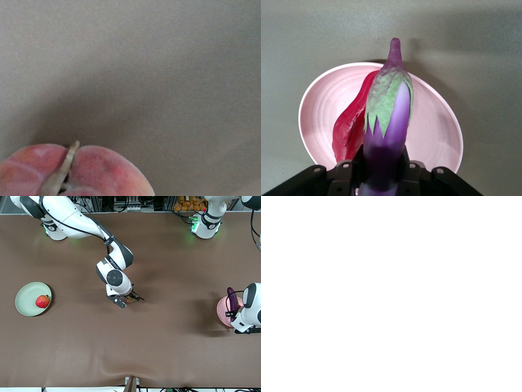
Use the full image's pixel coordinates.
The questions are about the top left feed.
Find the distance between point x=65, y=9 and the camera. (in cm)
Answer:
15.7 cm
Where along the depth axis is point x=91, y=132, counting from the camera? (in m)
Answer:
0.171 m
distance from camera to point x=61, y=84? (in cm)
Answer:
16.4 cm
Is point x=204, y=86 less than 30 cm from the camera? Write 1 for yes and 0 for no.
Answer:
1
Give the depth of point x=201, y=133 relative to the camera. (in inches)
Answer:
7.0 in
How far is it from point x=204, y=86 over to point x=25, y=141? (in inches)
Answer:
3.6 in
